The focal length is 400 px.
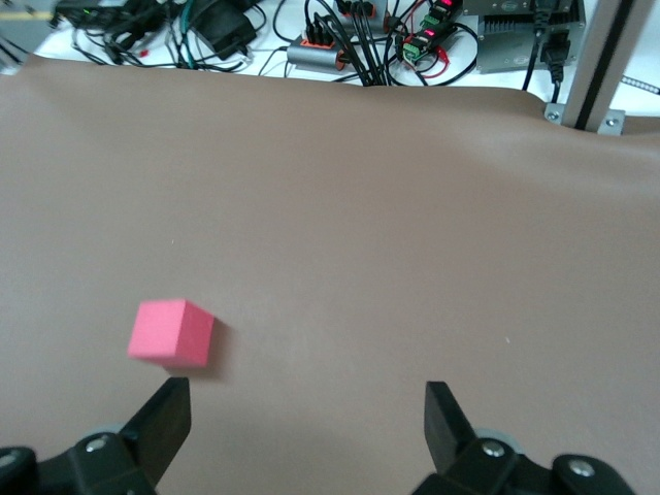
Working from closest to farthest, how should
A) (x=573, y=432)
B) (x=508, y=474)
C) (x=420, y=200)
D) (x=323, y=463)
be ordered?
1. (x=508, y=474)
2. (x=573, y=432)
3. (x=323, y=463)
4. (x=420, y=200)

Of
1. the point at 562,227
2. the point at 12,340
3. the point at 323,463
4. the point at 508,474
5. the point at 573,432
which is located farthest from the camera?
the point at 12,340

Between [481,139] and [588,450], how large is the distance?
337 millimetres

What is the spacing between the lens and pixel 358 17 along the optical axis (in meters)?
0.588

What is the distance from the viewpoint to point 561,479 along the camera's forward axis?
0.304ft

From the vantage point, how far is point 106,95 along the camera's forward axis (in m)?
0.752

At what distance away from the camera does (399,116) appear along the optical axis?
0.532 metres

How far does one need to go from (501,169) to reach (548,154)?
0.052 meters

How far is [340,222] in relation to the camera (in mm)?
484

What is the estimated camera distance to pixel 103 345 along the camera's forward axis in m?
0.501

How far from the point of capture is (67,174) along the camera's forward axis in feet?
2.219

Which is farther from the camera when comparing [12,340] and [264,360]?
[12,340]

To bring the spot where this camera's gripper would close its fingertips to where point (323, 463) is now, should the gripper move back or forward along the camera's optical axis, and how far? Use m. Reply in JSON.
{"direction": "forward", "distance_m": 0.208}

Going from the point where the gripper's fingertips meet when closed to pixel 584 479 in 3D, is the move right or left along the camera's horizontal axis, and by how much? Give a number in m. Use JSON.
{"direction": "right", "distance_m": 0.068}

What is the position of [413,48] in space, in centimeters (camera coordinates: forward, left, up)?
(55.9, -11.2, 28.6)

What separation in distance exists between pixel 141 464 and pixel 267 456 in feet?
1.016

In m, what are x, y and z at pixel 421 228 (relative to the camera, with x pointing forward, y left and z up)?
(0.450, -0.099, 0.026)

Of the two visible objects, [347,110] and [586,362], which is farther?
[347,110]

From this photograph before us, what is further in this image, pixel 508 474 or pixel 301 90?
pixel 301 90

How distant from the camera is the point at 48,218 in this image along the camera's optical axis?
2.102ft

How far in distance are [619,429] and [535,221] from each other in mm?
202

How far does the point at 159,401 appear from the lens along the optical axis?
128 millimetres

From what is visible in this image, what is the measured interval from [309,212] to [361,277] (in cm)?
11.5

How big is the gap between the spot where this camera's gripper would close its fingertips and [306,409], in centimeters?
25.3

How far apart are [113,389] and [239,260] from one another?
0.211 metres

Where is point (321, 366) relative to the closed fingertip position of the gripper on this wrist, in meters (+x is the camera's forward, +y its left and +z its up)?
(0.249, 0.002, -0.056)

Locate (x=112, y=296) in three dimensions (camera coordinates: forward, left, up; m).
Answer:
(0.533, 0.295, -0.060)
